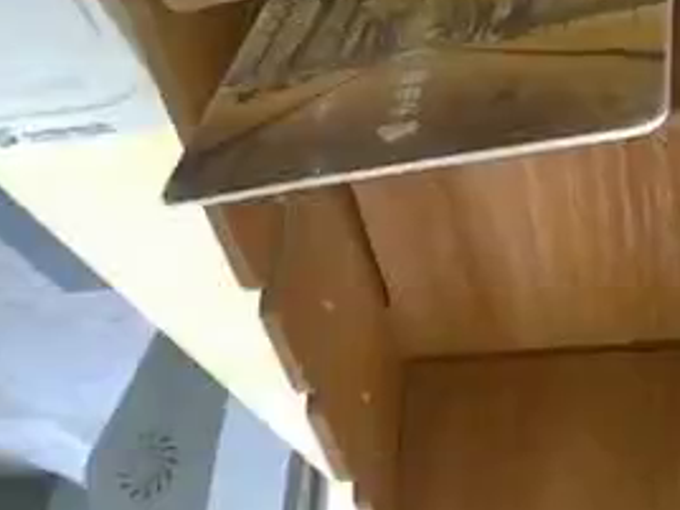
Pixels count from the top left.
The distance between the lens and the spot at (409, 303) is 25.4 cm.
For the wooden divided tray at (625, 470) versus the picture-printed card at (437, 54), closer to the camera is the picture-printed card.
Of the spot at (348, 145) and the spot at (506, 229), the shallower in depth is the spot at (348, 145).
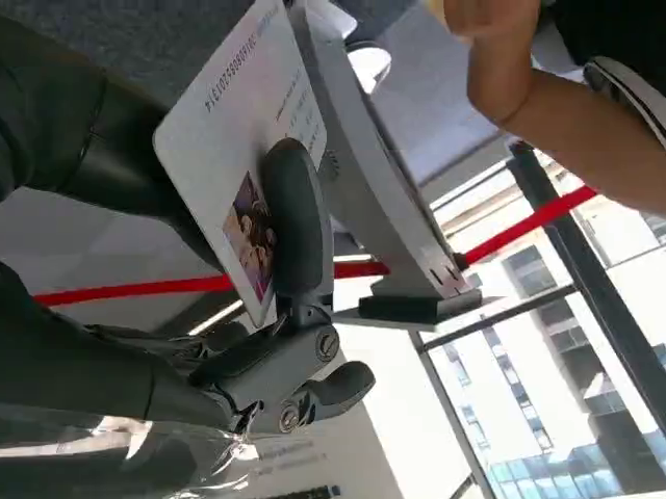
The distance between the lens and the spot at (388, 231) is 122.7 cm.
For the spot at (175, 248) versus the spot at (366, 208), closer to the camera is the spot at (366, 208).
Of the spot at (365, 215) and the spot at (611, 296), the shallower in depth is the spot at (365, 215).
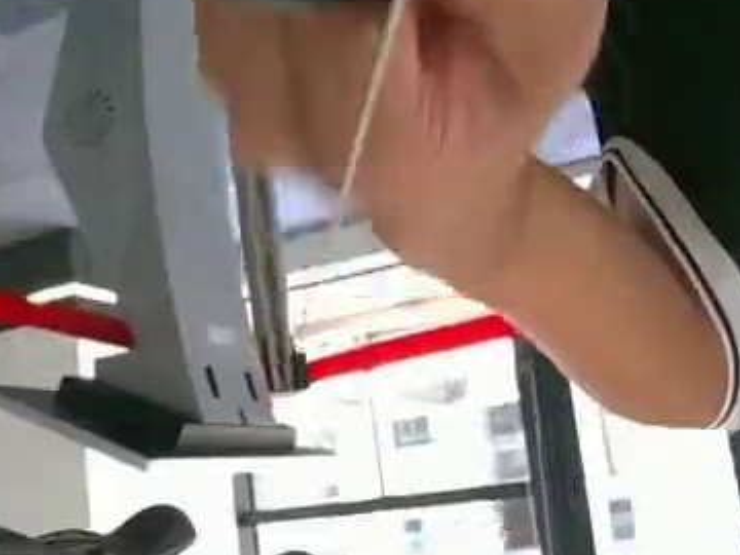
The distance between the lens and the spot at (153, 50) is 133.9 cm.
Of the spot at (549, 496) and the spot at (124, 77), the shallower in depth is the spot at (124, 77).
